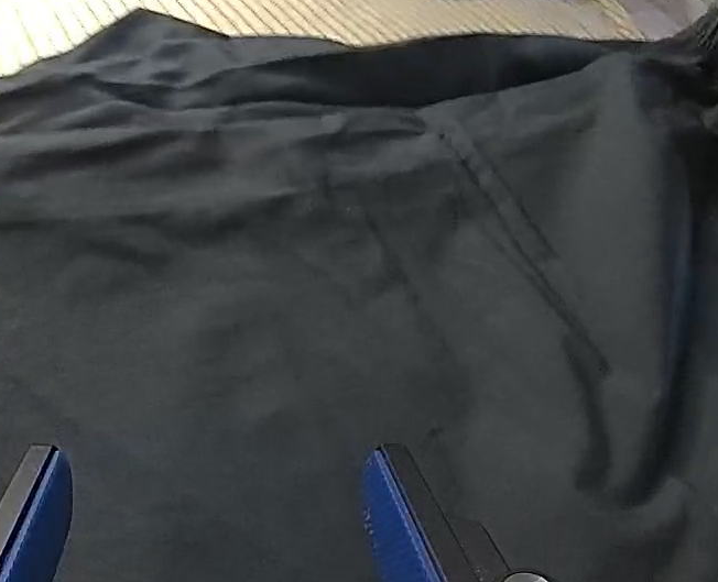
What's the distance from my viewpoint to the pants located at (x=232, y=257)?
7.5 inches
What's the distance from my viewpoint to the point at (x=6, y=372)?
5.7 inches
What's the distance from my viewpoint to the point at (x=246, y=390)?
6.6 inches
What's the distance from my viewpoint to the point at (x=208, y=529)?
5.5 inches
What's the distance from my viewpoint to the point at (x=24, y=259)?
6.5 inches
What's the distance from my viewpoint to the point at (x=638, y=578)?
6.1 inches
